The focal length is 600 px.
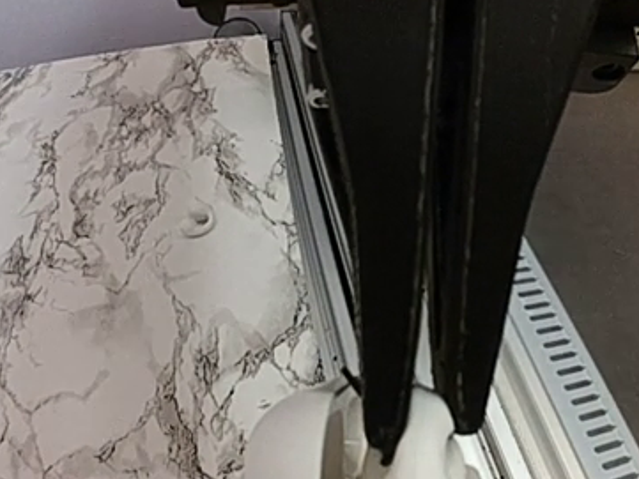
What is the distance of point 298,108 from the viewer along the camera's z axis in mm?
535

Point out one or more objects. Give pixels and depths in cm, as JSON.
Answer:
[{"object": "lid", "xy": [298, 465], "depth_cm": 7.7}, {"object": "slotted aluminium rail", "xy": [602, 398], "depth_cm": 31.3}]

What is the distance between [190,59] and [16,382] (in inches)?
15.53

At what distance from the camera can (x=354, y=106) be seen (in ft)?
0.23

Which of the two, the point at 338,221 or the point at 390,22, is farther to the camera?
the point at 338,221

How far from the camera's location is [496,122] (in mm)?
71

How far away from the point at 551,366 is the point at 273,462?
294mm

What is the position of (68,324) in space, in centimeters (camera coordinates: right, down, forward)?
(-16.4, 5.3, 36.5)

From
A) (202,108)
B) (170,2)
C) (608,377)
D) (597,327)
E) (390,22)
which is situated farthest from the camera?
(170,2)

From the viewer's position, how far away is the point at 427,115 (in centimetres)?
7.0

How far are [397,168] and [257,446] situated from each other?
0.04 m

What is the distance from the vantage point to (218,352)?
34.7 cm

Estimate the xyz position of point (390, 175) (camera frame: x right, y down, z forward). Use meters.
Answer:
(0.009, -0.008, 0.072)

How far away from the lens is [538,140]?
7.1 centimetres

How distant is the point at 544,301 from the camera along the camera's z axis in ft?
1.21

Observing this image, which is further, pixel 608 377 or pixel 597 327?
pixel 597 327

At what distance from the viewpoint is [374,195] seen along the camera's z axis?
72 mm

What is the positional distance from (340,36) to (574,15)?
30 millimetres
